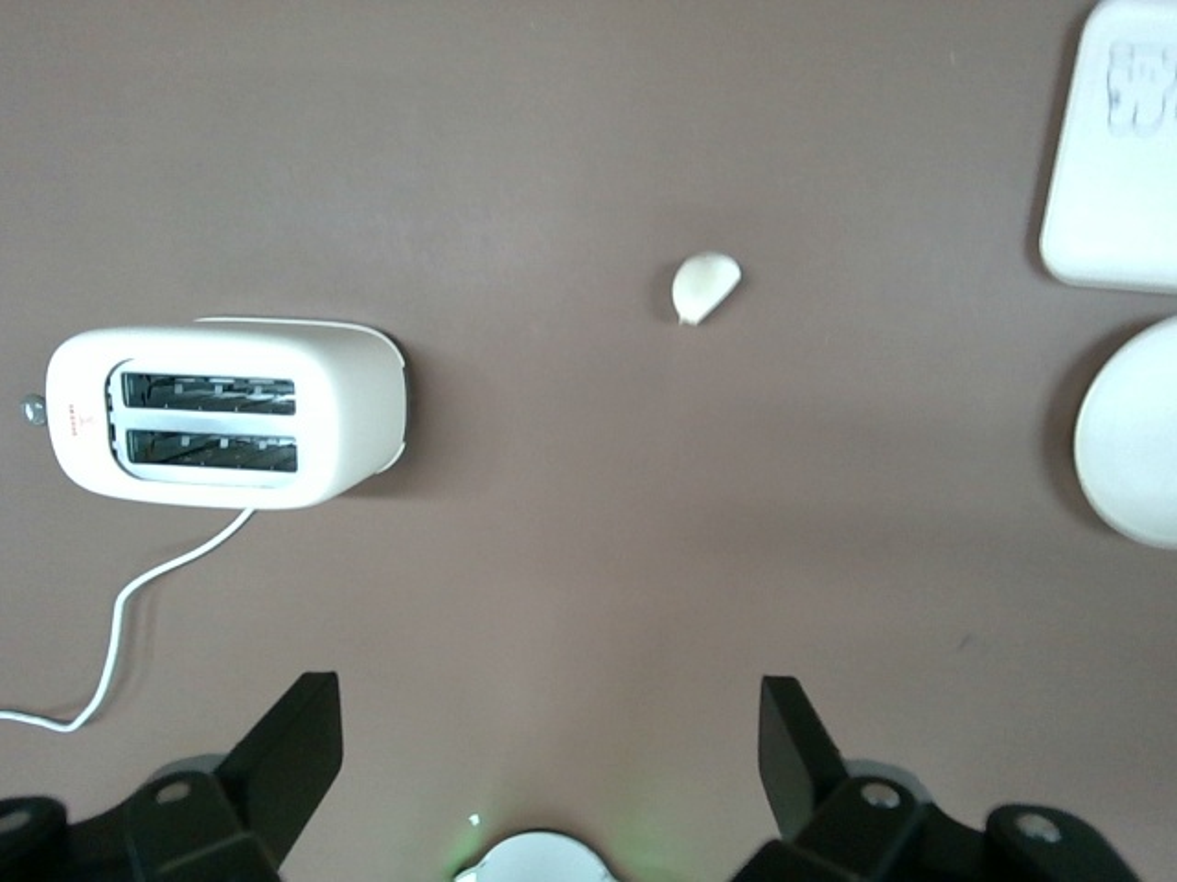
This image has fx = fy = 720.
For my lab report, what is the width of the bun? No need to be exact. Don't use digits. Answer: seven centimetres
Estimate the distance between the camera and the bun. No need to be exact. Don't use digits. Answer: sixty-one centimetres
